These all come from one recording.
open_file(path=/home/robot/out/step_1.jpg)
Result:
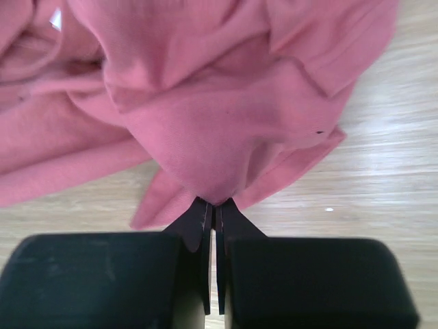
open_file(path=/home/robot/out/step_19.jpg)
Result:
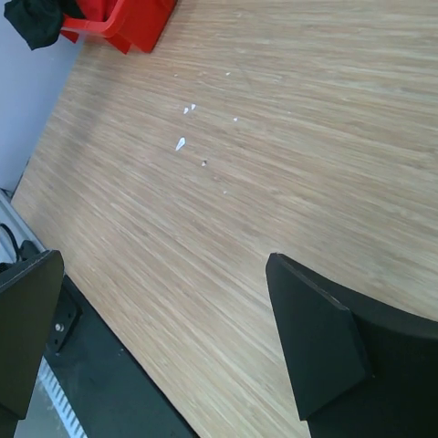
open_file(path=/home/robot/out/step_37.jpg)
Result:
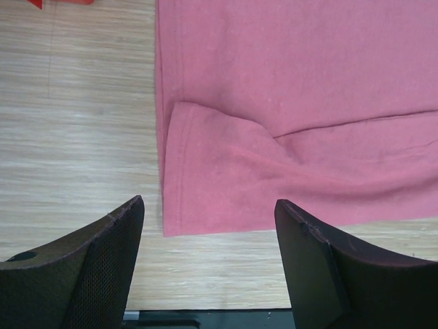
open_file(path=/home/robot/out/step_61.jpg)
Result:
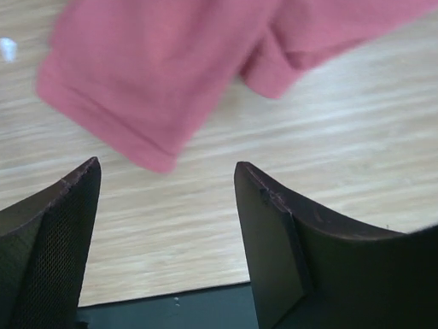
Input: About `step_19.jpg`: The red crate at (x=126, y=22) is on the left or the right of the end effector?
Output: The red crate at (x=126, y=22) is positioned to the gripper's left.
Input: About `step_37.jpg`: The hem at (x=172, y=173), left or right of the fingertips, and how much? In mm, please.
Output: Lining my fingers up with the hem at (x=172, y=173) takes a sideways move of 42 mm left.
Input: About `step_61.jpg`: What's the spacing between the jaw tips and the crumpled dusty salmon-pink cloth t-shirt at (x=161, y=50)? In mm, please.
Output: The straight-line distance between the gripper tips and the crumpled dusty salmon-pink cloth t-shirt at (x=161, y=50) is 102 mm.
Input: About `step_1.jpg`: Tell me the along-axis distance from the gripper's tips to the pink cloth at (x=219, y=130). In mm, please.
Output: Depth-wise, along the approach, the pink cloth at (x=219, y=130) lies in front of the fingers by 21 mm.
